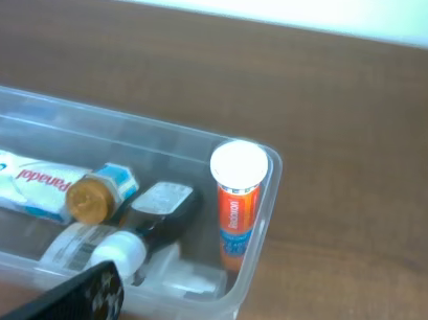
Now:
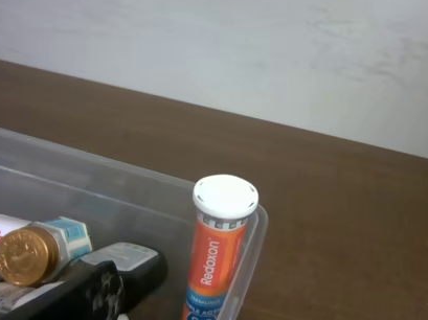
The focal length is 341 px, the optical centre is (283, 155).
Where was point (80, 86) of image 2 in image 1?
[90, 5]
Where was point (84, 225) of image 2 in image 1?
[127, 169]
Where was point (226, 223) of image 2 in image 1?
[241, 190]
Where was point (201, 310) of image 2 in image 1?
[232, 242]
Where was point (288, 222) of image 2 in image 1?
[308, 141]
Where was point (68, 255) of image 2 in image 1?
[121, 198]
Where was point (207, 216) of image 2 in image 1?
[225, 186]
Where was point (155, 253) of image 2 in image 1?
[190, 190]
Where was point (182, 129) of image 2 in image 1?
[199, 46]
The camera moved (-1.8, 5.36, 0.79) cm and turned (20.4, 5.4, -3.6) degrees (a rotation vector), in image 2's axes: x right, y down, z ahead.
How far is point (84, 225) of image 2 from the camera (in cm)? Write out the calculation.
Match in image 1: (127, 169)
Lens distortion: small
With the camera's turn undone = (127, 169) rotated by (-20.4, -5.4, 3.6) degrees = (67, 289)
Parallax in y = 289 − 225 = 64 px
Pixels from centre = 289 − 155 = 134 px
Depth = (focal length × move down − pixels from centre × move ahead) ÷ parallax = (341 × 5.36 − 134 × 0.79) ÷ 64 = (1827.76 − 105.86) ÷ 64 = 1721.9 ÷ 64 = 26.9 cm
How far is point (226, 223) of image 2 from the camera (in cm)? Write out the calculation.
Match in image 1: (241, 190)
Lens distortion: small
With the camera's turn undone = (241, 190) rotated by (-20.4, -5.4, 3.6) degrees = (195, 321)
Parallax in y = 321 − 223 = 98 px
Pixels from centre = 321 − 155 = 166 px
Depth = (focal length × move down − pixels from centre × move ahead) ÷ parallax = (341 × 5.36 − 166 × 0.79) ÷ 98 = (1827.76 − 131.14) ÷ 98 = 1696.62 ÷ 98 = 17.3 cm
